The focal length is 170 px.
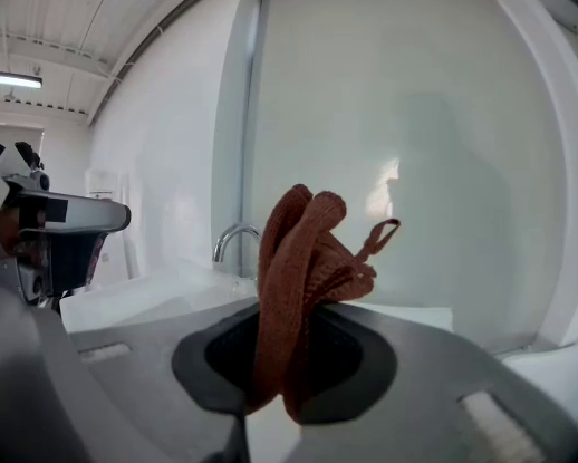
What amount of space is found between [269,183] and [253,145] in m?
0.195

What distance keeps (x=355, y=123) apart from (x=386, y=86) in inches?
7.92

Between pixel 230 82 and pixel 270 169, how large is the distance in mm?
458

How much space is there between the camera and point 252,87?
64.1cm

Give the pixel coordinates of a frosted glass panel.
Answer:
(403, 134)

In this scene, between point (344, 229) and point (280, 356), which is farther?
point (344, 229)

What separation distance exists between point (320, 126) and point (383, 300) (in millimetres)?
677

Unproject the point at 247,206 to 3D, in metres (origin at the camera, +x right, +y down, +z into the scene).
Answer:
(-0.183, -0.106, 0.717)

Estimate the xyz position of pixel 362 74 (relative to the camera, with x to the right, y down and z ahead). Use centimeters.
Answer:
(29.2, -59.4, 46.5)

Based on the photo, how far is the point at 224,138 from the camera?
607 mm

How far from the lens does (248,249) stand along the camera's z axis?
0.739m

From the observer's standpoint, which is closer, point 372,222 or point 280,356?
point 280,356

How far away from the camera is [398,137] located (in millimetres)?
467

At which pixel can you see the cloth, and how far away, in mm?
[301,269], 85 mm

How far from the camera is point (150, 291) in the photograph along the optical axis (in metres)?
0.494

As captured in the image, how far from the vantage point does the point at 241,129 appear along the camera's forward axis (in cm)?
69.3

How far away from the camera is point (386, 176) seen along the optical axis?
0.504 metres

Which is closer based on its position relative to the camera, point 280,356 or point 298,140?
point 280,356

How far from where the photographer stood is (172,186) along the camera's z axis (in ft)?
2.240
